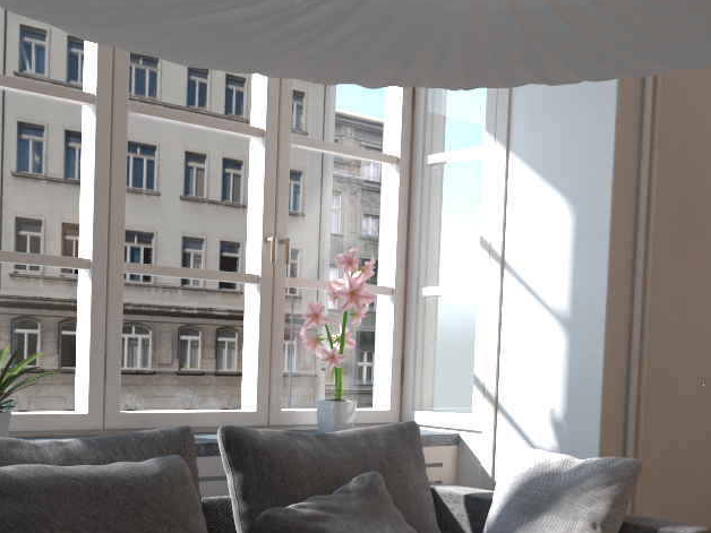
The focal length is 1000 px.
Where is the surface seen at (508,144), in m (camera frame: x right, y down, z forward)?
(0.56, -0.45, 3.88)

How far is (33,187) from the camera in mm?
51180

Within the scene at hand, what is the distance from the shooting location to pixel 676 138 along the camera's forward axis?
380 centimetres

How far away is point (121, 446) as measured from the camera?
2.62m

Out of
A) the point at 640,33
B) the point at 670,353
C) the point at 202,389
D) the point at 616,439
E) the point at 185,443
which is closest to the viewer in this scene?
the point at 640,33

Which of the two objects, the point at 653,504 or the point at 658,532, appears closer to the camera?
the point at 658,532

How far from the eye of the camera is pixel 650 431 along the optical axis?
3.66 m

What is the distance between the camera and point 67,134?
51681mm

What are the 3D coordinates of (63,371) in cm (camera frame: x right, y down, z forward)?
(-1501, 534, 5042)

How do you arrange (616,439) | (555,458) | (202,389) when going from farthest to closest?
(202,389) → (616,439) → (555,458)

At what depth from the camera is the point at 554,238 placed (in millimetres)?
3682

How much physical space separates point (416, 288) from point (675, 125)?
112 cm

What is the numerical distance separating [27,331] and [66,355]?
2.33 metres

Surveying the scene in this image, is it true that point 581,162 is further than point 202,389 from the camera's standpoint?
No

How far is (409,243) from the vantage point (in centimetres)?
420

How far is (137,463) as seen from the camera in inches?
99.1

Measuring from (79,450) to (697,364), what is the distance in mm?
2420

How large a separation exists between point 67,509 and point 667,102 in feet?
8.48

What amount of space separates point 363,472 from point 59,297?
50.2m

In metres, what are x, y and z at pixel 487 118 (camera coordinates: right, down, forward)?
(0.49, -0.55, 3.96)

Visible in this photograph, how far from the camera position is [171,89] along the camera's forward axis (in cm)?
5276

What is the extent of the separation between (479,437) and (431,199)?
2820 cm

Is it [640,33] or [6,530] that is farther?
[6,530]
